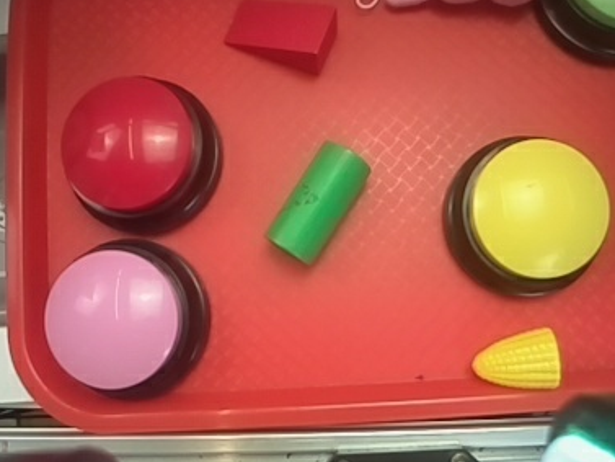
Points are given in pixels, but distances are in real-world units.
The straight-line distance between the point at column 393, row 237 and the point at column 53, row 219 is 7.7 inches.
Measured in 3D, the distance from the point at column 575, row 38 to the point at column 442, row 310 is 6.9 inches.
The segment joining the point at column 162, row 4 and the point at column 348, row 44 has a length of 4.5 inches.
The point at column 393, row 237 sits 11.9 inches from the camera.
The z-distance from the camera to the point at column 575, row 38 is 12.1 inches.
